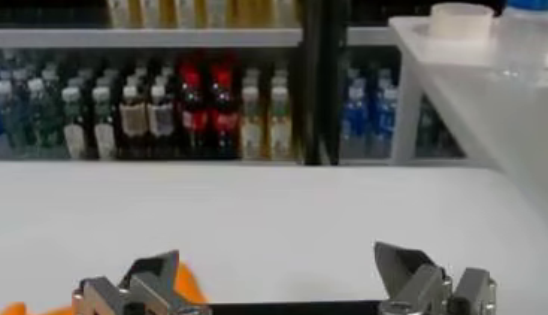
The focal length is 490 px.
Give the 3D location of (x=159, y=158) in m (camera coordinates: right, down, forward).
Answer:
(-0.292, 0.004, 1.232)

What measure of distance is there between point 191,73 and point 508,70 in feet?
2.368

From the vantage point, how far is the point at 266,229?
1.169ft

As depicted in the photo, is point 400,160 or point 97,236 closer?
point 97,236

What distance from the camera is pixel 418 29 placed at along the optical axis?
2.825ft

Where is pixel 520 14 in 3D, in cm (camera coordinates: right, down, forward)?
(30.4, -17.7, 60.1)

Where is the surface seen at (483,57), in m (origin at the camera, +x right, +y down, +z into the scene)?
(0.310, -0.149, 0.726)

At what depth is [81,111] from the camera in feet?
3.896

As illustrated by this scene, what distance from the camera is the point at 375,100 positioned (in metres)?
1.191

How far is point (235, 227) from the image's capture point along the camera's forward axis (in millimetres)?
358

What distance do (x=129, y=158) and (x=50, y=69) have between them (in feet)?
0.991

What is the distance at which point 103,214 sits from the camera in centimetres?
37.1

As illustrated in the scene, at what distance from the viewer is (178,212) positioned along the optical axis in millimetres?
371

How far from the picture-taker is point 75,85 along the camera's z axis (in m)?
1.191

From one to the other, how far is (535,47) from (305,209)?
0.424 meters

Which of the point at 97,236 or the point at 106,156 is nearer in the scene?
the point at 97,236

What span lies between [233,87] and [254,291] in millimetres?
923

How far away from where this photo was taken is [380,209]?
0.379m

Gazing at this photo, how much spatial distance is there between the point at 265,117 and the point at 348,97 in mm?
211

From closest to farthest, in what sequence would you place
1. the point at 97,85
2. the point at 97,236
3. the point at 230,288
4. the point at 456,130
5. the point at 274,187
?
1. the point at 230,288
2. the point at 97,236
3. the point at 274,187
4. the point at 456,130
5. the point at 97,85

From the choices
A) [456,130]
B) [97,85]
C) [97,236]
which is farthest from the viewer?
[97,85]

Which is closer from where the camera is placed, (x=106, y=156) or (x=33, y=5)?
(x=33, y=5)

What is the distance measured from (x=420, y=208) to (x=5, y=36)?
1.030 metres
